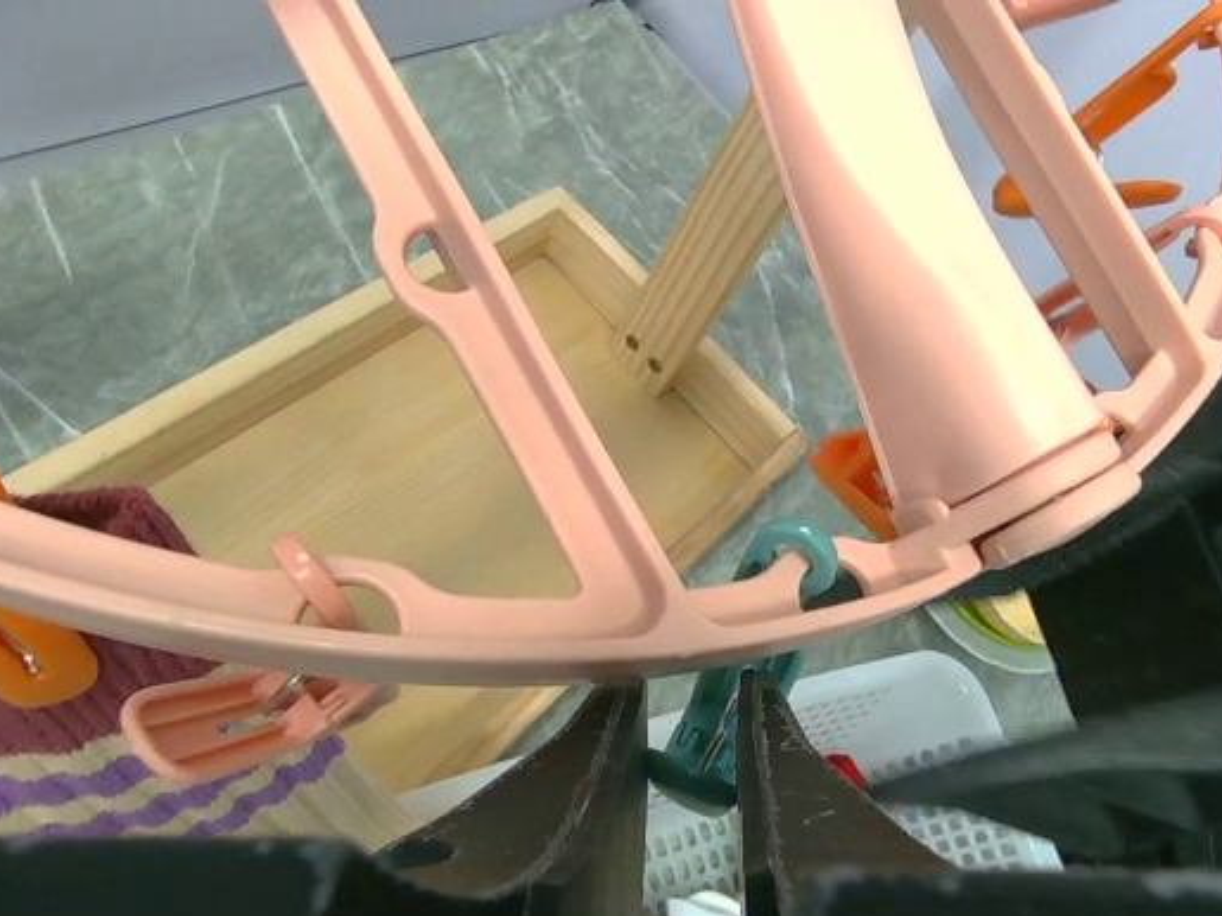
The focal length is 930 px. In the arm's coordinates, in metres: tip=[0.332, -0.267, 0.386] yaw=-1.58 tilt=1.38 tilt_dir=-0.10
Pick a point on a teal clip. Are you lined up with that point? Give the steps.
Teal clip: at (691, 770)
Where the gripper would land if lowered vertically: (702, 685)
Error right in the picture ~ 0.001 m
Error up in the picture ~ -0.013 m
Picture right, in the arm's axes = (cos(yaw), sin(yaw)) = (cos(-1.58), sin(-1.58)) = (-0.009, -1.000)
Picture up, in the arm's axes = (-sin(yaw), cos(yaw)) = (1.000, -0.009)
Move = error right * picture right + error up * picture up = 0.001 * (-0.009, -1.000) + (-0.013) * (1.000, -0.009) = (-0.013, -0.001) m
Target = tip + move = (0.332, -0.267) + (-0.013, -0.001) = (0.319, -0.268) m
Distance to move = sqrt((-0.013)**2 + (-0.001)**2) = 0.013 m
Lined up (within 0.02 m)? 0.013 < 0.02, so yes
